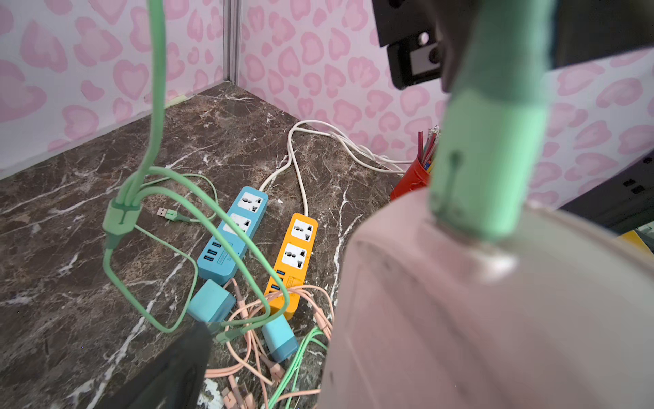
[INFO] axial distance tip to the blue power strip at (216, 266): 183 millimetres.
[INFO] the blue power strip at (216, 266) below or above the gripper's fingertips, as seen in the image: Above.
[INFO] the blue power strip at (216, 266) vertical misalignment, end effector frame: Down: 127 millimetres.
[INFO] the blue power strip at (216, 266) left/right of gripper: Left.
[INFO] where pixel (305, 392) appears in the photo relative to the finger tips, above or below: Below.
